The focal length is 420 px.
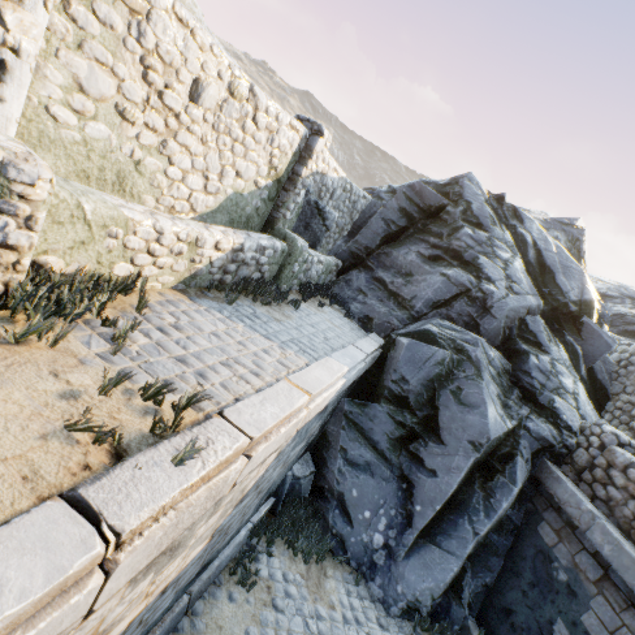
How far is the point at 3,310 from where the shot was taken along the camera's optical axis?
3.21 metres

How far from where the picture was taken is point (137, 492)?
7.22ft

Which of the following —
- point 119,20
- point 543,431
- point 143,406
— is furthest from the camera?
point 543,431

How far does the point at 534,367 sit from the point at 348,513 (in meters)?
4.92

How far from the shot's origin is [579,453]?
25.9ft

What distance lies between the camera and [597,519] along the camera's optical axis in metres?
6.62

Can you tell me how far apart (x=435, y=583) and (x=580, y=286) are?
8.11m

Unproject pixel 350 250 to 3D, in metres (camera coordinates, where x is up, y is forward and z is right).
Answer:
(1.92, 12.37, 0.96)

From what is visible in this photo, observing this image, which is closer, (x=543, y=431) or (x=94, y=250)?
(x=94, y=250)

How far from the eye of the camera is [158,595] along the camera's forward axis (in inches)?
141

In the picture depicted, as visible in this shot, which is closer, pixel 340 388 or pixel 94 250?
pixel 94 250

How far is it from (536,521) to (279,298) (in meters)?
6.43

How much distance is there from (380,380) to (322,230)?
14.0 ft

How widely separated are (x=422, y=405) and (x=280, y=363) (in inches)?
162

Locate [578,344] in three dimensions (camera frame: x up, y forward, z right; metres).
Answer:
(-0.67, 10.09, 6.21)

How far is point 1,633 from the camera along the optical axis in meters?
1.43

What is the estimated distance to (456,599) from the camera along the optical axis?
7346 millimetres

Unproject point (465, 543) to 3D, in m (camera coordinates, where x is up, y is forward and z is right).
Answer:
(-4.06, 7.26, 2.65)

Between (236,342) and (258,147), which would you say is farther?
(258,147)

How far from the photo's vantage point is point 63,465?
2.26m

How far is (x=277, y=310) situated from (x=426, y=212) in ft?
20.4

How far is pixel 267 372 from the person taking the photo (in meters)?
4.87

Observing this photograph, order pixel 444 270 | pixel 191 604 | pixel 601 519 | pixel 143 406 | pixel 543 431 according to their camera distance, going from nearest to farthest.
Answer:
pixel 143 406 → pixel 191 604 → pixel 601 519 → pixel 543 431 → pixel 444 270
